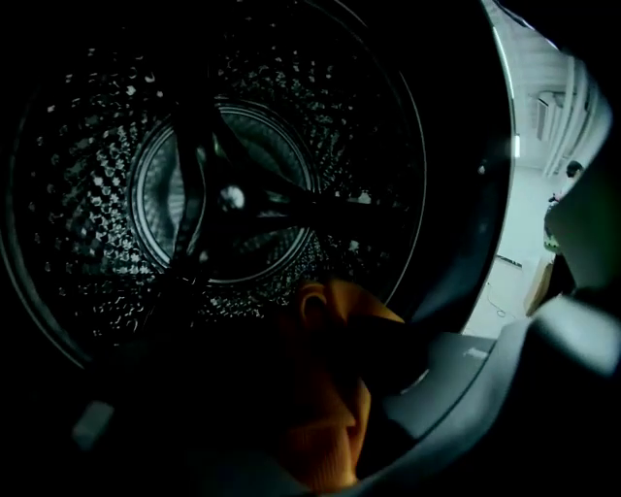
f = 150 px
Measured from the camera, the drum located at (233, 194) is 0.370m away.
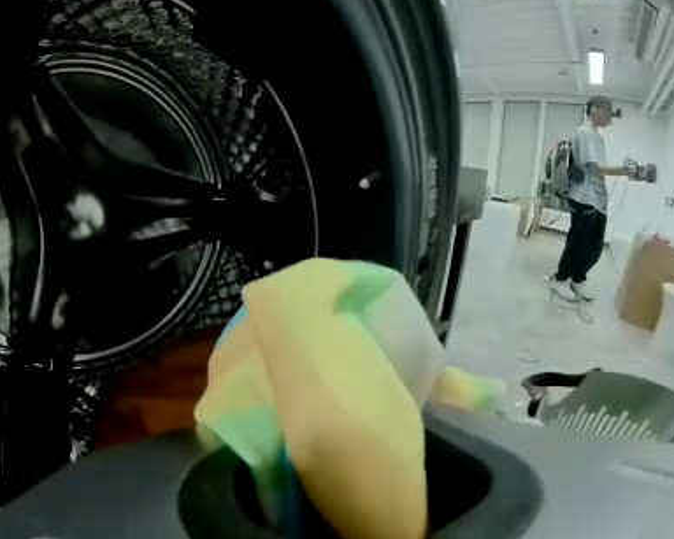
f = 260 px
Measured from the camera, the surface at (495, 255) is 2.624m away.
